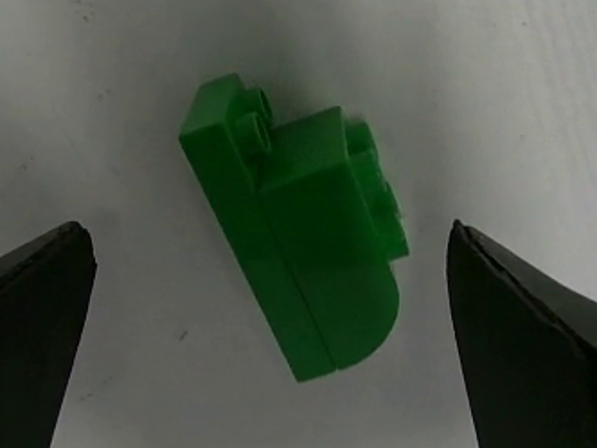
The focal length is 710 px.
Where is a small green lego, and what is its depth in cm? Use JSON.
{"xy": [302, 202], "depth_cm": 13.7}
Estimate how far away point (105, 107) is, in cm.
16.4
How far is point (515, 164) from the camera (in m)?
0.167
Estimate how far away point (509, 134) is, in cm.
16.4
